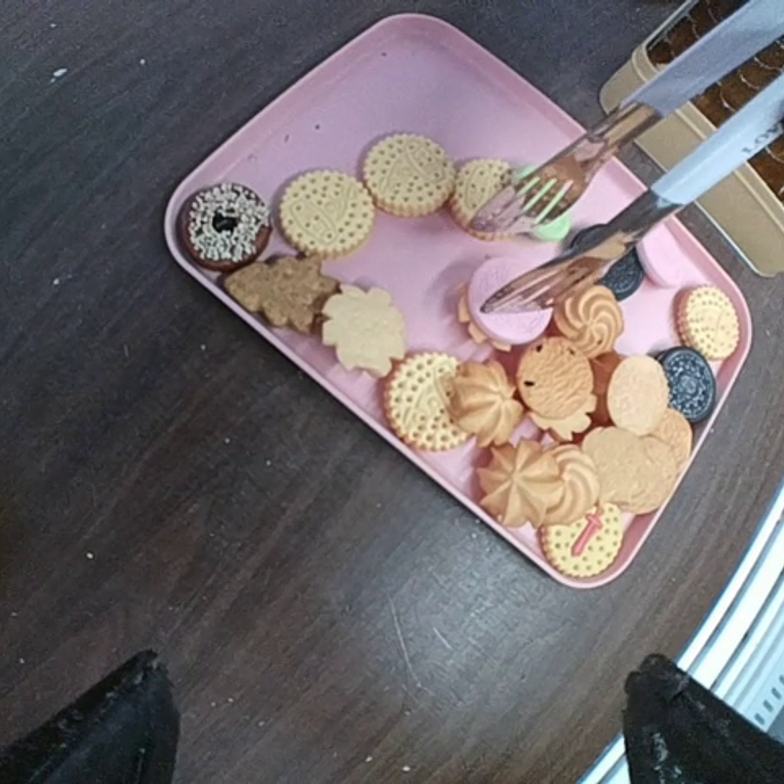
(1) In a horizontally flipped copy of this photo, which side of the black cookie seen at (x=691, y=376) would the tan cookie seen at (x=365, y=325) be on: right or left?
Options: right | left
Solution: right
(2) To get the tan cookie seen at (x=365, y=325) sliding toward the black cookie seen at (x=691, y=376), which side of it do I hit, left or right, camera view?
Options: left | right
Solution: left
